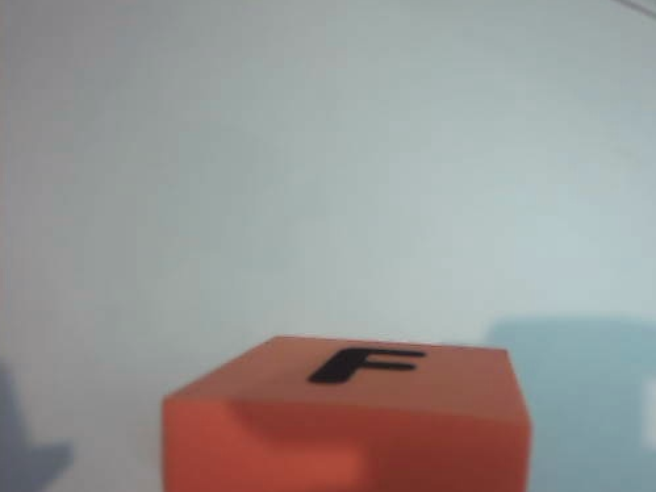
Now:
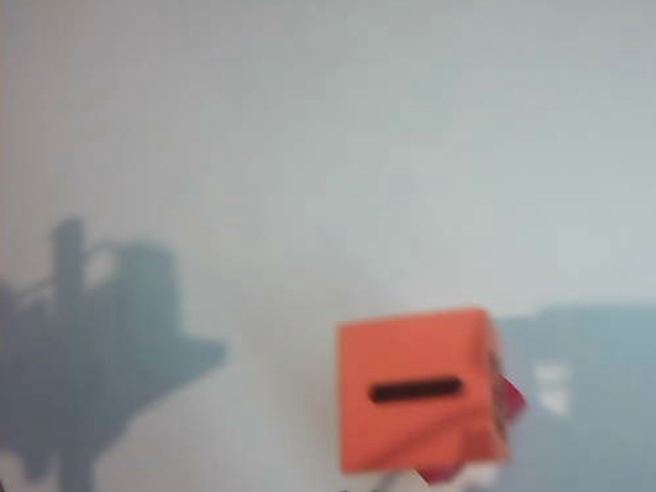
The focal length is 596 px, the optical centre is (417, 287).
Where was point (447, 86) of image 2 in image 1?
[228, 176]
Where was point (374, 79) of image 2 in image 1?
[159, 181]
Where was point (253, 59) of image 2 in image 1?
[40, 182]
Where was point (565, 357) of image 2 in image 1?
hidden
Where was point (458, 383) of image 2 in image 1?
hidden
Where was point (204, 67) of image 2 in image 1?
out of view
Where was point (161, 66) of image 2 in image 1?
out of view
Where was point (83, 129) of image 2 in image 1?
out of view
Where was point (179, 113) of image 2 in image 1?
out of view
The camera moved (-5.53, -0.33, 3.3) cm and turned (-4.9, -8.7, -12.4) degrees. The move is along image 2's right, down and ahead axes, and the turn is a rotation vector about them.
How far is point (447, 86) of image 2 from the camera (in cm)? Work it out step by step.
In image 1: (228, 176)
Lens distortion: small
Without the rotation = (228, 176) rotated by (4.9, 8.7, 12.4) degrees = (353, 99)
Parallax in x = 353 - 447 = -94 px
Pixels from centre = 353 - 417 = -64 px
Depth = (focal length * move right - pixels from centre * move ahead) / parallax = (596 * (-5.53) - (-64) * 3.3) / (-94) = (-3295.88 - (-211.2)) / (-94) = -3084.68 / (-94) = 32.8 cm
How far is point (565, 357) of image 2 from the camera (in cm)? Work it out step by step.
In image 1: hidden, so can't triangulate
Depth by eye ≈ 27.6 cm
